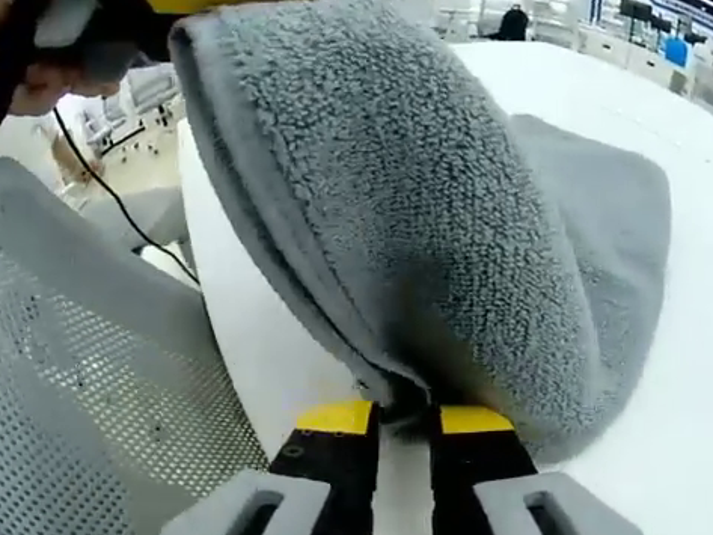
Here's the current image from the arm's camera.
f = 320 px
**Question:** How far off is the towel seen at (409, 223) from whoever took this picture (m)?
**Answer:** 0.067m

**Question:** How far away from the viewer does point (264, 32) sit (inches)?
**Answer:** 2.0in

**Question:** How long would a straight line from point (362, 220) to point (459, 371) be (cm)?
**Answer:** 5.3cm

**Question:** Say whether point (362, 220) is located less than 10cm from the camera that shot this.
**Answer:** yes

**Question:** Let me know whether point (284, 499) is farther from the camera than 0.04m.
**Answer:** yes

